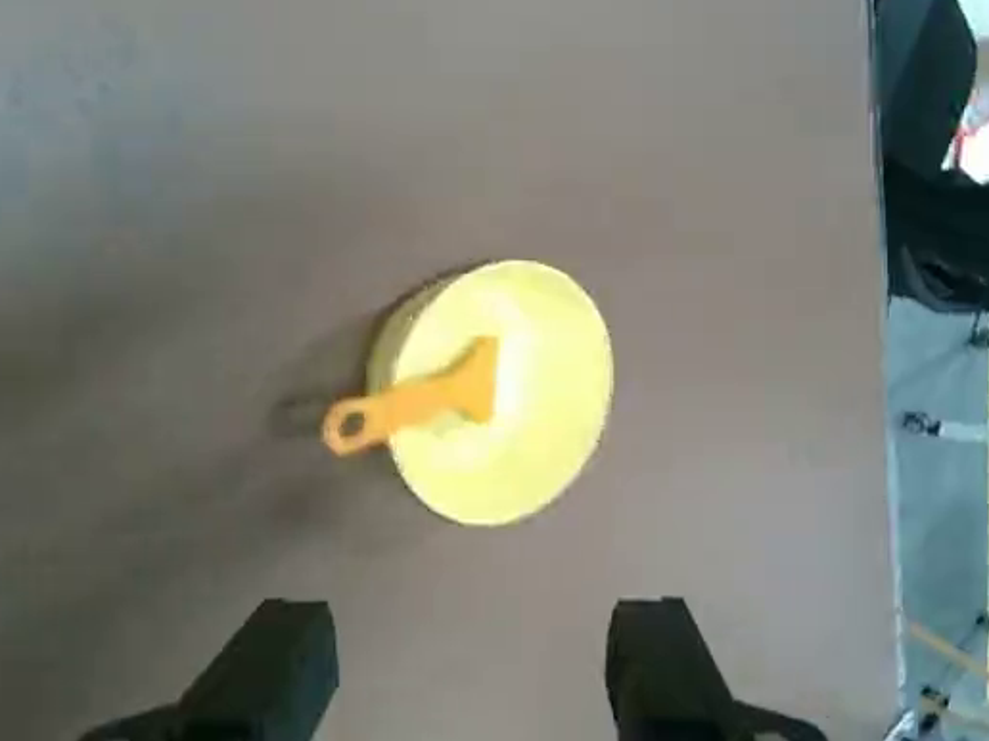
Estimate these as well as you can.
need width of the yellow cup seen at (503, 395)
(Unit: centimeters) Number only. Answer: 11.8
Given the brush seen at (411, 406) and the yellow cup seen at (503, 395), return the one closer to the camera. Answer: brush
